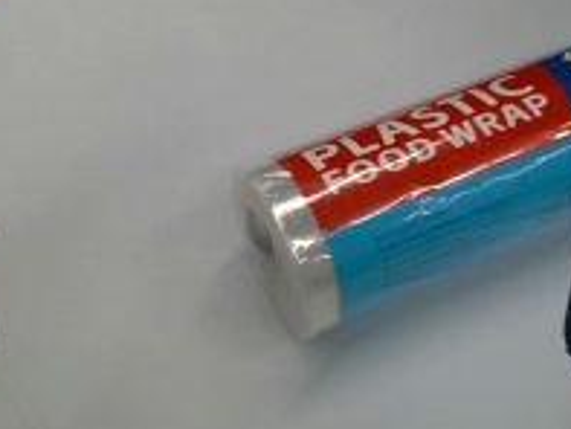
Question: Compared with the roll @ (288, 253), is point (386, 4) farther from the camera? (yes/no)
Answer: Yes.

